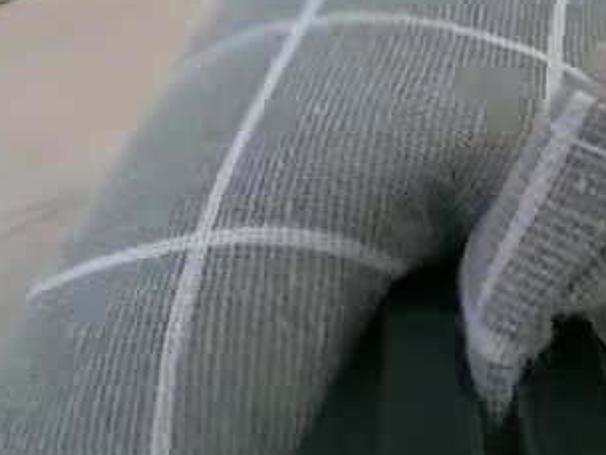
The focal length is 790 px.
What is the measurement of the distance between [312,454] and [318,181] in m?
0.03

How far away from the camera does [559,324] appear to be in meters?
0.07

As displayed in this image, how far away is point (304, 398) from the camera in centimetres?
7.4

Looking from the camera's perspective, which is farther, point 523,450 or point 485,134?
point 485,134

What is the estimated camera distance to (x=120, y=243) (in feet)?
0.29

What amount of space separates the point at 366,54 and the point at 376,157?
20 millimetres

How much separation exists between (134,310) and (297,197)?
0.02 m

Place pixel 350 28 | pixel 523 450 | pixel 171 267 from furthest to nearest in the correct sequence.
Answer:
pixel 350 28 → pixel 171 267 → pixel 523 450

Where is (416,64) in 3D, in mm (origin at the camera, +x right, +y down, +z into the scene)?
(14, -19, 93)

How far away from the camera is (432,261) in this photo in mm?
83

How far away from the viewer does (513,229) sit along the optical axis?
0.07 meters

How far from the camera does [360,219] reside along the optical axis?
3.18 inches

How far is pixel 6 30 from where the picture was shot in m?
0.38

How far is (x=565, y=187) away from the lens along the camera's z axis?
0.06 metres

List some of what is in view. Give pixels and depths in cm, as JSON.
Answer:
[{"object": "pouch", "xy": [312, 207], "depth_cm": 8.2}]

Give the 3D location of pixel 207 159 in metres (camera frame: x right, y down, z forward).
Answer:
(-0.011, -0.008, 0.092)

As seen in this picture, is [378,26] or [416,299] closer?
[416,299]

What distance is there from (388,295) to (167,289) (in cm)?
2.2
